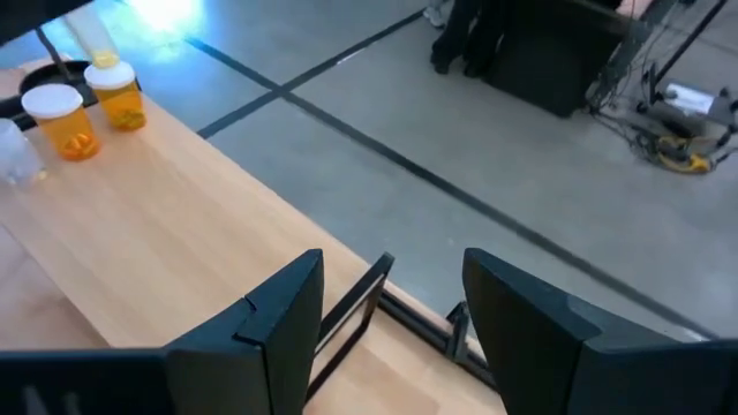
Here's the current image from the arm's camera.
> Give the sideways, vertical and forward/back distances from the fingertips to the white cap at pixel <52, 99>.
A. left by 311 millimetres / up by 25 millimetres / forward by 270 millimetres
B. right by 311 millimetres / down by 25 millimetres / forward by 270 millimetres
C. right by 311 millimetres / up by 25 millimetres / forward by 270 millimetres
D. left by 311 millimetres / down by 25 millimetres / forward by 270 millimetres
A.
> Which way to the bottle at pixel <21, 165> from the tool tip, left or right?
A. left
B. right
A.
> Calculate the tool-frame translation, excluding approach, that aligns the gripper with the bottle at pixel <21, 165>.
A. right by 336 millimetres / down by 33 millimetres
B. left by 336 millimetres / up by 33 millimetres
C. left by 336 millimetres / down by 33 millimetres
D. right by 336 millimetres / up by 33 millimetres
C.
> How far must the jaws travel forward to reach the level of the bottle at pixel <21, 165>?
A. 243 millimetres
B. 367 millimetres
A.
